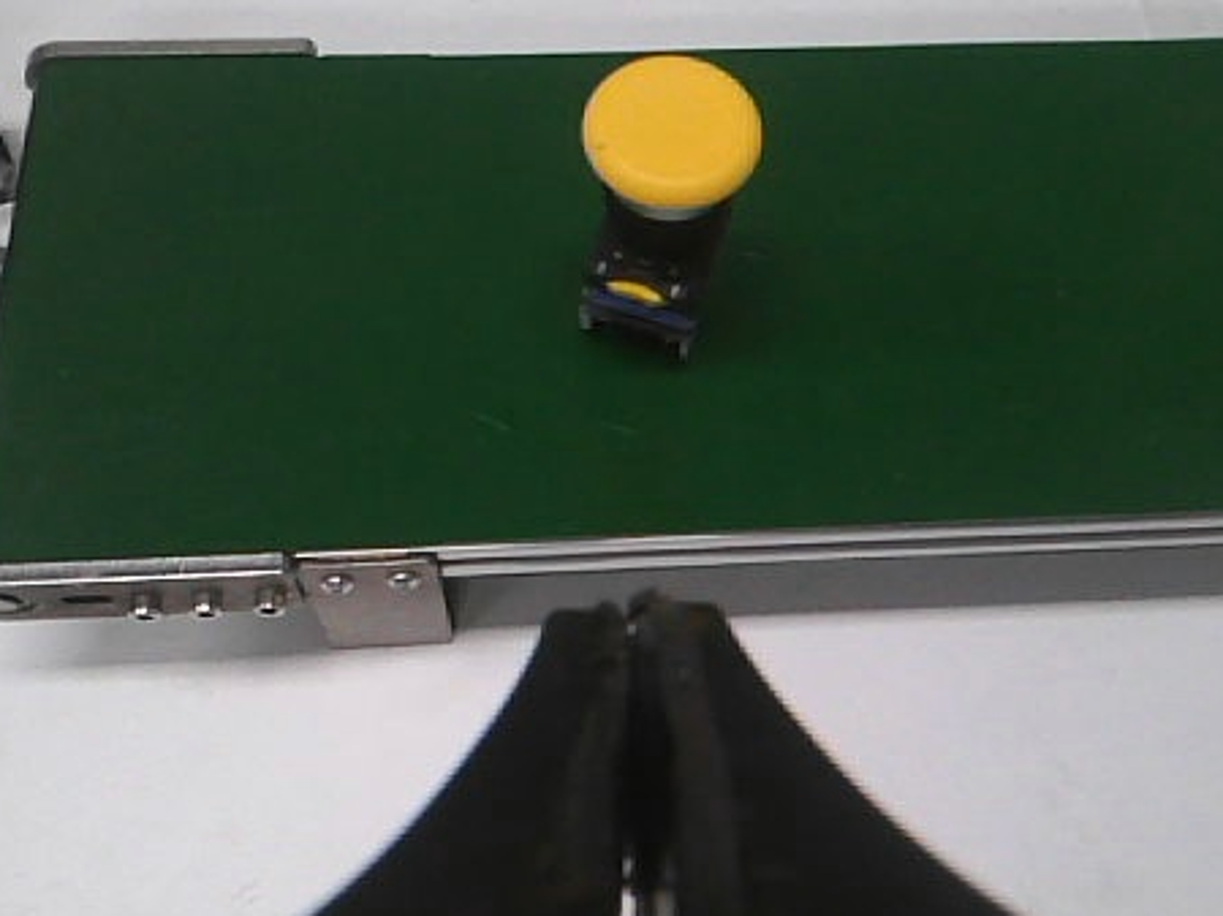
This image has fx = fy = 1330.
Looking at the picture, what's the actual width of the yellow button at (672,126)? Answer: around 3.8 centimetres
